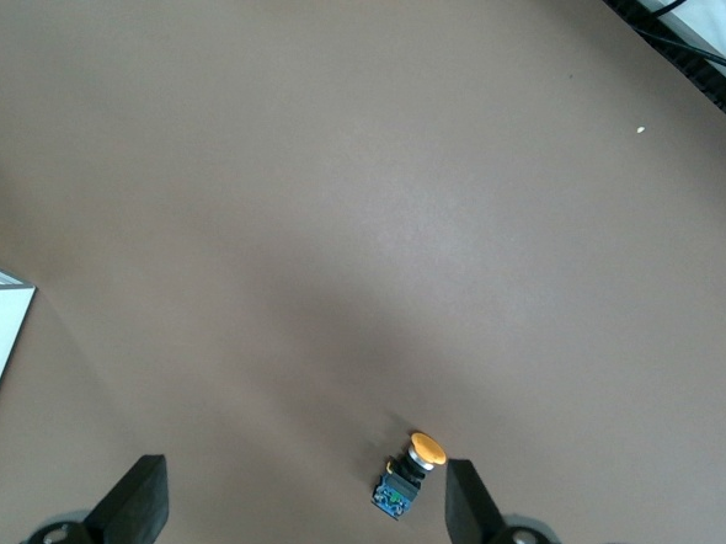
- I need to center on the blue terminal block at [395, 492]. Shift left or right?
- Right.
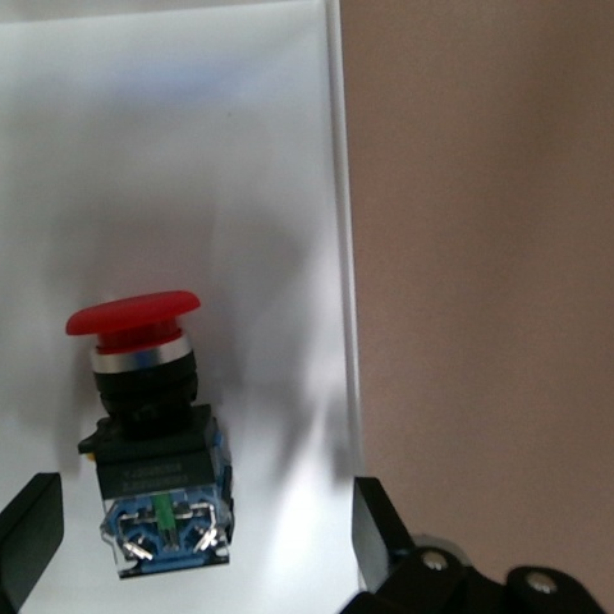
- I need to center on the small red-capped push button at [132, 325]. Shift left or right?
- Left.
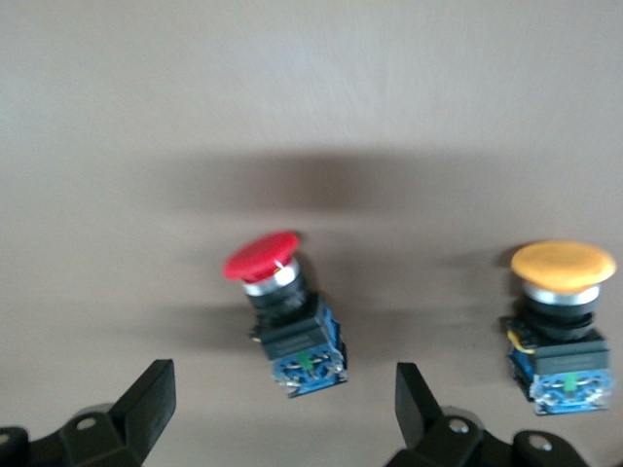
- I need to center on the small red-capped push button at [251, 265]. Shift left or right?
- Left.
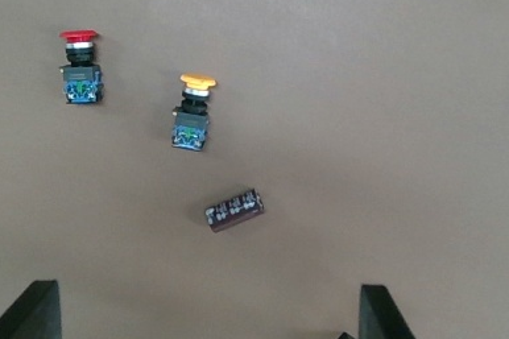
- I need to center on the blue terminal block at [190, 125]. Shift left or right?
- Left.
